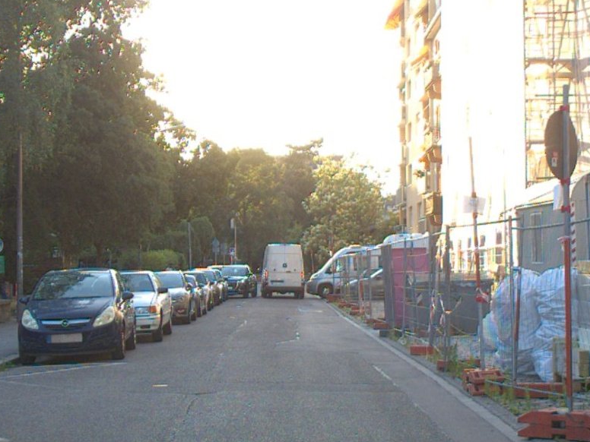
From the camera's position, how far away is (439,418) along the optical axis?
12243 mm

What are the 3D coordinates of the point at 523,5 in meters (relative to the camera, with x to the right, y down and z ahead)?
(6.37, -5.72, 34.42)

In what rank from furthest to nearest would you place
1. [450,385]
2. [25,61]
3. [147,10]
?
1. [147,10]
2. [25,61]
3. [450,385]

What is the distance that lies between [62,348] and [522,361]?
737 centimetres

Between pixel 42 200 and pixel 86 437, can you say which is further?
pixel 42 200

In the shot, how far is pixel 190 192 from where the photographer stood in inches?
2700

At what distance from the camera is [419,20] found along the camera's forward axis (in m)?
77.8

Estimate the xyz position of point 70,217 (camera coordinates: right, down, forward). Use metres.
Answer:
(-8.15, -0.10, 44.61)

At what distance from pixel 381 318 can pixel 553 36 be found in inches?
325

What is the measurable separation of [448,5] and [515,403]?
43.2 m

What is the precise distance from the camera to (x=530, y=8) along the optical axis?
3477 centimetres

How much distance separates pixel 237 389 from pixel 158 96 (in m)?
59.3

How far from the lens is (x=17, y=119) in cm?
2888

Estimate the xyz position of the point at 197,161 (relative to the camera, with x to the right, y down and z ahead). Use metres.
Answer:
(-5.80, -3.37, 73.02)

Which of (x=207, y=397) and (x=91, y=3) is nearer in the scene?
(x=207, y=397)

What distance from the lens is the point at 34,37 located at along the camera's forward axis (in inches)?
1158

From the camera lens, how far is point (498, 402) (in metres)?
13.5

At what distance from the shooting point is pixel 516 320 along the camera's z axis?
13994mm

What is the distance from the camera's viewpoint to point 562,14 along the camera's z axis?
3617cm

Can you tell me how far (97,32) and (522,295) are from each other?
34.4m

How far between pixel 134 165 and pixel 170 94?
28.4 m

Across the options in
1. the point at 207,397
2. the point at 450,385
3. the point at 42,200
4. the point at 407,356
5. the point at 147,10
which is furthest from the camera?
the point at 147,10
